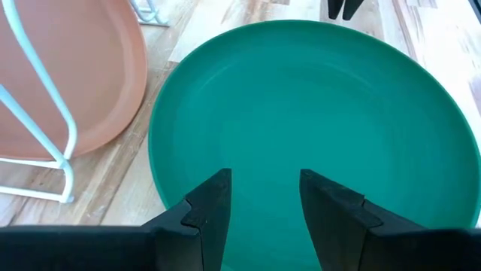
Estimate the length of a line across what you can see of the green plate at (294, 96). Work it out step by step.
True span ≈ 26.5 cm
Edge pixels: (155, 183), (452, 99)
Apparent span = √((452 − 155)² + (183 − 99)²) = 309 px
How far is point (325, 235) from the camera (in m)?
0.079
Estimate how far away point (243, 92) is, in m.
0.255
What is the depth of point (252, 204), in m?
0.198
